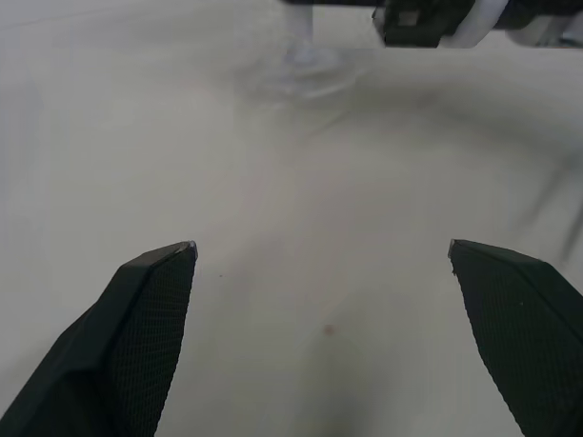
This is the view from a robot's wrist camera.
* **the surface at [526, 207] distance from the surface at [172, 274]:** 0.213 metres.
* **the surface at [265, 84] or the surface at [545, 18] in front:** The surface at [545, 18].
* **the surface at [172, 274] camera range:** 0.085 metres.
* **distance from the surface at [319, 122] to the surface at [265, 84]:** 0.044 metres.
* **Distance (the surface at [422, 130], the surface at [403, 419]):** 0.175 metres.
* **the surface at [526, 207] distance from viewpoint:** 0.218 metres.
